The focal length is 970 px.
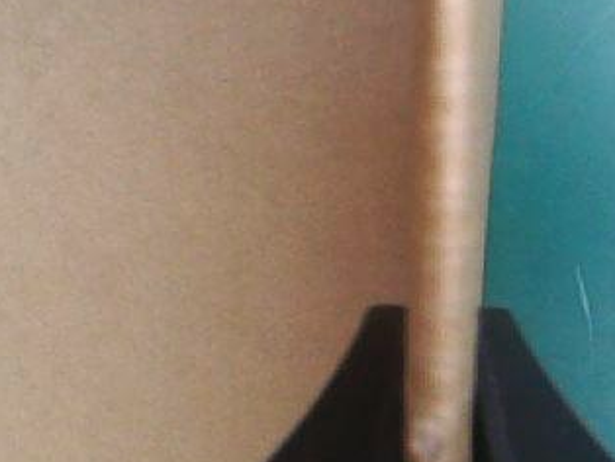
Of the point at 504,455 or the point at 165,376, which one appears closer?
the point at 504,455

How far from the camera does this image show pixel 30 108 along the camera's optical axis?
0.185 metres

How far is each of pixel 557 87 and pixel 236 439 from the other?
92 millimetres

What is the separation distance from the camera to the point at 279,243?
7.15 inches

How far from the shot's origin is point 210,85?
0.576 feet

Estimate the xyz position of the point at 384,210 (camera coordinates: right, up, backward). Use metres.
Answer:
(0.014, 0.004, -0.175)

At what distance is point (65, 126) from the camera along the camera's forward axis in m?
0.185

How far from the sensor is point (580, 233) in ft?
0.562

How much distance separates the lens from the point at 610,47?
0.527 feet

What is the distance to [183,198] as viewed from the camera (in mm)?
184

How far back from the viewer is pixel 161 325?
0.192 metres

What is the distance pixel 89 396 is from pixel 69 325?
0.015 meters

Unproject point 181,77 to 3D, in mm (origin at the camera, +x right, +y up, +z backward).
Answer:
(-23, 28, -177)

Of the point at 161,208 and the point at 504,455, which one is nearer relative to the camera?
the point at 504,455

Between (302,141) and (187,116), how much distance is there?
22 millimetres

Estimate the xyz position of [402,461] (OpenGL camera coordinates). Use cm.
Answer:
(0.8, -2.0, -8.7)

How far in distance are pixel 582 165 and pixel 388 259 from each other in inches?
1.53

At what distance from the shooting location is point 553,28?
0.532ft

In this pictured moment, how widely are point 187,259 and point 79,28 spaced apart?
47 mm

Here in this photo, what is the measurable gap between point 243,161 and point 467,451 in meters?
0.097
